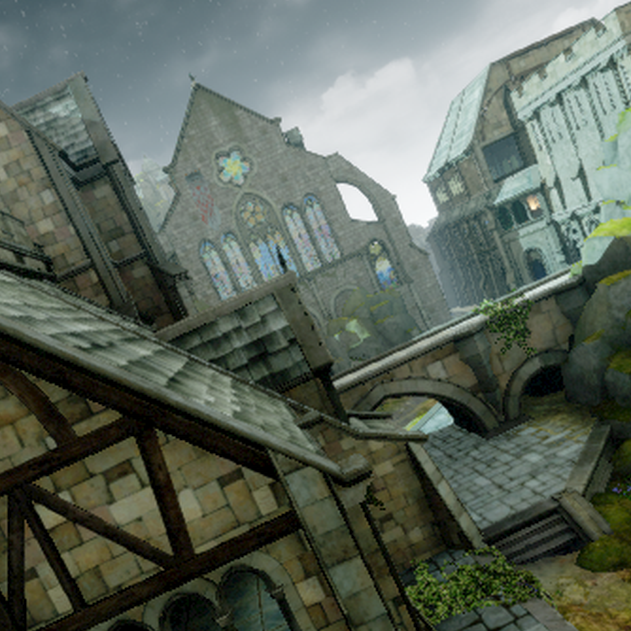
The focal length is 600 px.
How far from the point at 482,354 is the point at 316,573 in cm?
2001

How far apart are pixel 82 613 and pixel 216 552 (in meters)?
2.21

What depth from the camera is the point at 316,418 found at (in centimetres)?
1380

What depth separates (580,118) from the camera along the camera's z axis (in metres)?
47.4

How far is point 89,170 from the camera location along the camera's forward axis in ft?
83.7

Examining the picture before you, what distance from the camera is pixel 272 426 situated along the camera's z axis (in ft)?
39.1

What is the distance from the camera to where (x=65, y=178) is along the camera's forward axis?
74.1ft

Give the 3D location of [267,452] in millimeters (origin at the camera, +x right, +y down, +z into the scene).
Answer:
(-730, 2079, 8770)

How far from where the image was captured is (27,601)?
844cm

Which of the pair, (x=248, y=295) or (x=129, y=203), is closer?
(x=248, y=295)

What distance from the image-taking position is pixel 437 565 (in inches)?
723

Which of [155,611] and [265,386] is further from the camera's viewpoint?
[265,386]

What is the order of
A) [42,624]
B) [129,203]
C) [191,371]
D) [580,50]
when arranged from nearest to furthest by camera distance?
[42,624] → [191,371] → [129,203] → [580,50]

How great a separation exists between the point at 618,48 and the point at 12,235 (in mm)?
38496

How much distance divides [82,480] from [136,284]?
18.1 metres

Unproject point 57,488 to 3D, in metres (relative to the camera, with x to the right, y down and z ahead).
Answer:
(-3.85, 2.60, 8.54)

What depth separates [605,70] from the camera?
42952mm

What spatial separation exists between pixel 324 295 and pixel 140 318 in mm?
38330

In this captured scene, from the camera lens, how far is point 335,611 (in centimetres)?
912

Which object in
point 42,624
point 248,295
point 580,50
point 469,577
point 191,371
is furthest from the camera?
point 580,50

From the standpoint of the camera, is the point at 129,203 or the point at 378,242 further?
the point at 378,242

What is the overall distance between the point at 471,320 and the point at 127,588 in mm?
24947

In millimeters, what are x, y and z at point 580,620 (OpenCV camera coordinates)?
(6750, 7832, 14811)
